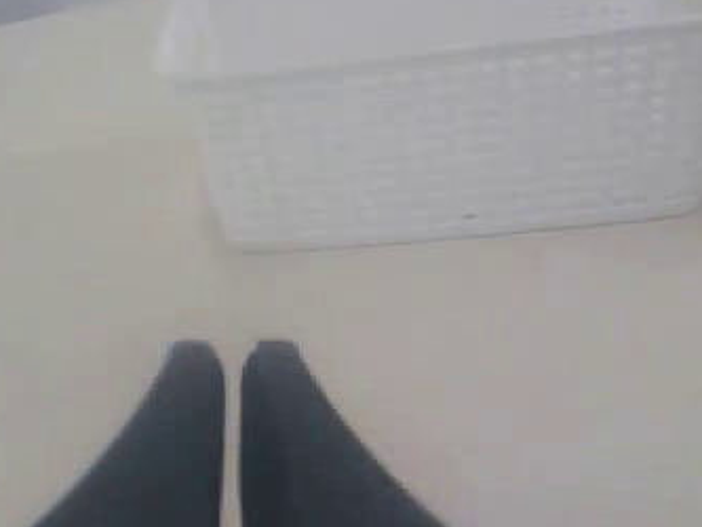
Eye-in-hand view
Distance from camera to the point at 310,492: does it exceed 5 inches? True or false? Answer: false
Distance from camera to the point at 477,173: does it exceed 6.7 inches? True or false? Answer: true
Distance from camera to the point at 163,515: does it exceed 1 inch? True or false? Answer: true
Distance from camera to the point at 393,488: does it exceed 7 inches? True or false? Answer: false
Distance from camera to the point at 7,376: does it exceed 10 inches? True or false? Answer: true
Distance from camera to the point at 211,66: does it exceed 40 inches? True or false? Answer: false
